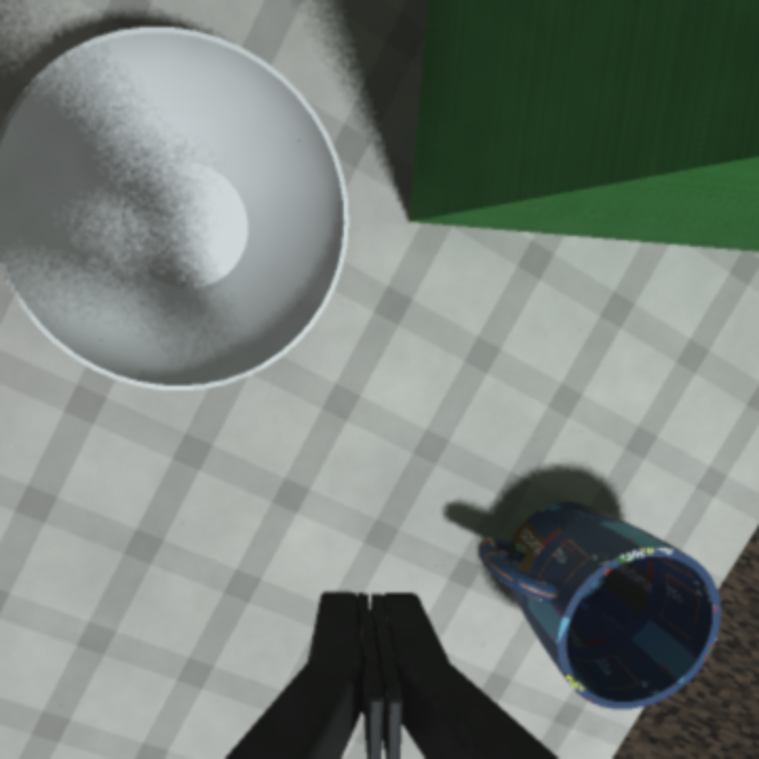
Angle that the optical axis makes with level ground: 72 deg
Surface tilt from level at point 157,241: 0 deg
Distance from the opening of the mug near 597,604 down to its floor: 70 millimeters
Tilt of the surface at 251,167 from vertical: 42 deg
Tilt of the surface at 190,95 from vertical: 35 deg
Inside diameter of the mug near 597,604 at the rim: 78 millimeters
